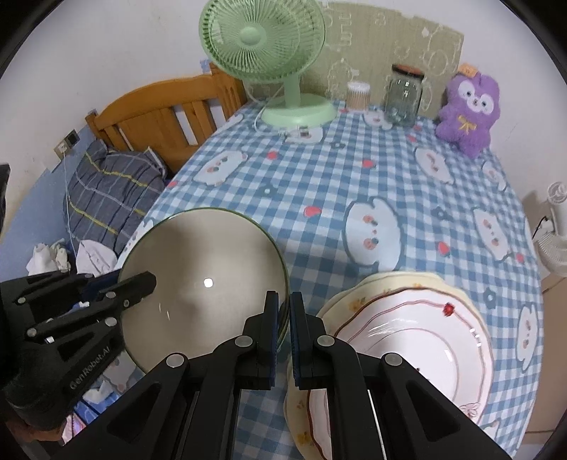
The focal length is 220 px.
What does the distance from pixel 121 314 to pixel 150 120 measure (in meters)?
0.846

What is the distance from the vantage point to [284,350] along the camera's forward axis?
0.195m

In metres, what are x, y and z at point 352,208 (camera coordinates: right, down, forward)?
(0.093, -0.045, 0.274)

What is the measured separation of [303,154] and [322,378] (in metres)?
0.344

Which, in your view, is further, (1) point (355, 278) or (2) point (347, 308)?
(1) point (355, 278)

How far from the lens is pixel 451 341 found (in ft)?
0.464

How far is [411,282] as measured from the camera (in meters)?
0.172

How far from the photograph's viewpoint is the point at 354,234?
0.253m

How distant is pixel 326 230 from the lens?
26.1 cm

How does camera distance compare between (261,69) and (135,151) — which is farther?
(135,151)

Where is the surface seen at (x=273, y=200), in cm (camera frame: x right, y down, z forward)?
(-1.1, -6.0, 29.8)

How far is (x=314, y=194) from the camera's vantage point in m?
0.294

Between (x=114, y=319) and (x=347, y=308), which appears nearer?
(x=114, y=319)

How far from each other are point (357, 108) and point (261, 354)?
50.8cm

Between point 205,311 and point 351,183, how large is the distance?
0.844 feet

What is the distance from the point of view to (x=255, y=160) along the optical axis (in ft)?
1.140

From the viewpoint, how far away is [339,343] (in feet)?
0.245
